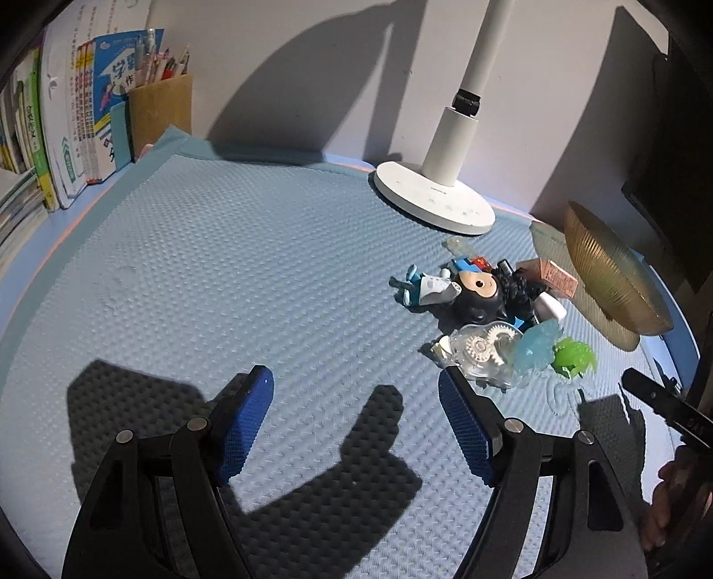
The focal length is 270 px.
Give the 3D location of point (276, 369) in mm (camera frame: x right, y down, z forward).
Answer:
(-39, 37, 131)

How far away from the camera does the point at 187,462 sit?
53mm

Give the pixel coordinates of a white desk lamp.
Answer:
(435, 196)

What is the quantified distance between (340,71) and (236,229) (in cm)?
26.5

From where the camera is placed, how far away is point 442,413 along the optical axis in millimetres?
133

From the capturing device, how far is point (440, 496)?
4.00 inches

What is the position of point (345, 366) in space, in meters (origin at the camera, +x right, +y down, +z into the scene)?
(-0.004, 0.037, 0.142)

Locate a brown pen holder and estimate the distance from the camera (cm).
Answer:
(160,110), 21.6 cm

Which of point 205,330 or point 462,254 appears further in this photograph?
point 462,254

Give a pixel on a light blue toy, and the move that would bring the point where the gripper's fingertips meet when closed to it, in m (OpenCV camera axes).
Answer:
(534, 346), offset (0.113, -0.004, 0.010)

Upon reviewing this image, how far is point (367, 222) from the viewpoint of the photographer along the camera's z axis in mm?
238

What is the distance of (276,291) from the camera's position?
6.46 inches

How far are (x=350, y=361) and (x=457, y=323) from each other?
3.34 inches

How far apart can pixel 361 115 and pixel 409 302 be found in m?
0.292

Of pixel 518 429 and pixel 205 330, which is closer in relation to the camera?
pixel 518 429

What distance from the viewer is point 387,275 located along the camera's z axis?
0.196 metres

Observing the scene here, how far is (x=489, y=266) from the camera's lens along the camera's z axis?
0.726ft

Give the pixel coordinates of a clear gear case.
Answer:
(483, 351)

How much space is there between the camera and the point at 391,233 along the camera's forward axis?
235mm

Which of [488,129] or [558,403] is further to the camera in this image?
[488,129]

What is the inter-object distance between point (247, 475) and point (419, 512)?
8.0 cm
